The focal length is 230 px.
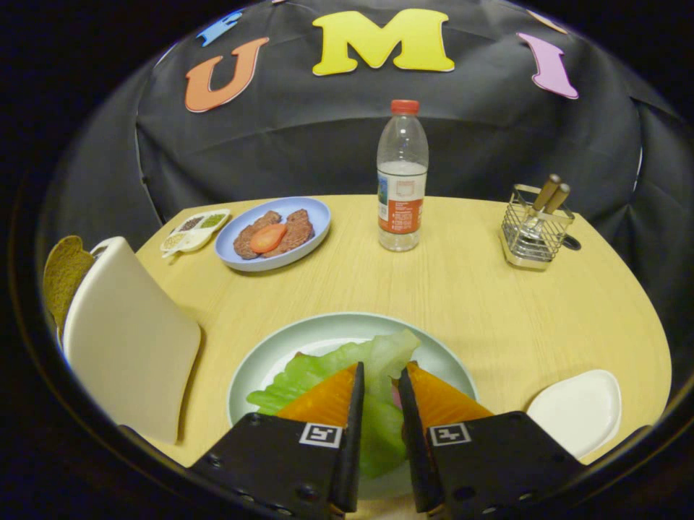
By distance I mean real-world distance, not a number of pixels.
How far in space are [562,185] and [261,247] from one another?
397 mm

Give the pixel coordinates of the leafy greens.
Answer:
(335, 367)

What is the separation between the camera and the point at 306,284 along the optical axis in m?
0.297

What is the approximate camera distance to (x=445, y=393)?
0.300 feet

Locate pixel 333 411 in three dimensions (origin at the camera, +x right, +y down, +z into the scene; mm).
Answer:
(-10, 79, 86)

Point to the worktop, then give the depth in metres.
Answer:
(468, 289), 0.256 metres

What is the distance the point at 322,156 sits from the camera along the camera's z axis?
0.560 m

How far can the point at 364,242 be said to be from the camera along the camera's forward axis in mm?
365

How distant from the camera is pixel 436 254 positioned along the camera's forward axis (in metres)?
0.322

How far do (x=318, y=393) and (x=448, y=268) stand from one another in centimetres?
25.3

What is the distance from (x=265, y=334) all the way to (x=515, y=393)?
0.266 meters

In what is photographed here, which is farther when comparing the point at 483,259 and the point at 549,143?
the point at 549,143

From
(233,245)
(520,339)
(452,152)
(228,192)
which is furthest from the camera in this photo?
(228,192)

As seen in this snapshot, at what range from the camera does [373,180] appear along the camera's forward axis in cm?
58.8

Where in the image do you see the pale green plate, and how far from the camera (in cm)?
(259, 368), 18.4 cm

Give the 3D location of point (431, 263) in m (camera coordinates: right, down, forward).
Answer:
(0.115, 0.006, 0.305)

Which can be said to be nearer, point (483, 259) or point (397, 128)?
point (397, 128)

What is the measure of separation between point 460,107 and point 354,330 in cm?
60.4

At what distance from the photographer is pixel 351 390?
10.8 centimetres

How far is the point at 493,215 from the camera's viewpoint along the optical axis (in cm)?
41.2
